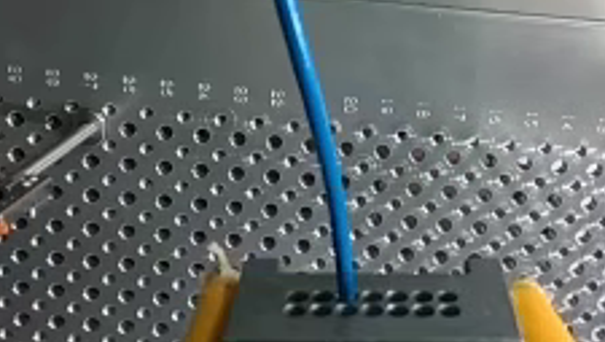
camera range to the spot at [517, 95]: 0.43 metres
the spot at [168, 157] camera depth: 0.46 metres
Distance (the spot at [168, 157], the spot at [90, 130]): 0.04 metres
depth reading for the spot at [173, 36]: 0.44 metres
